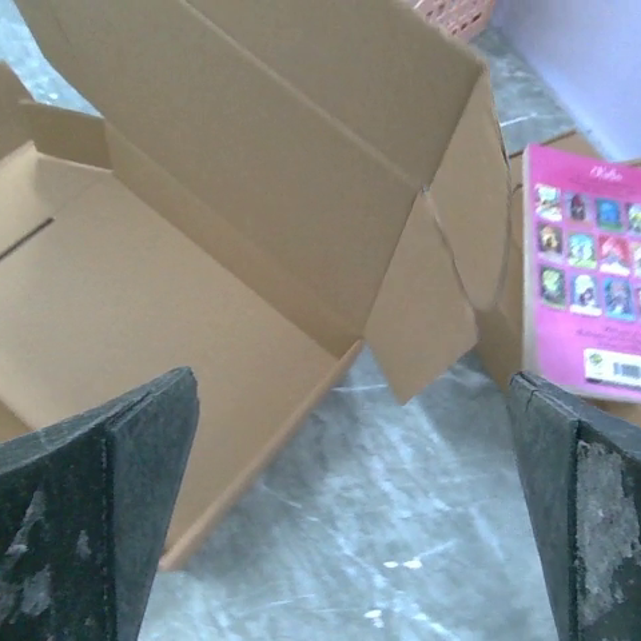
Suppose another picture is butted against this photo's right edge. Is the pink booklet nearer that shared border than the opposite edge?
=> Yes.
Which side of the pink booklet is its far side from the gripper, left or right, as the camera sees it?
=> Right.
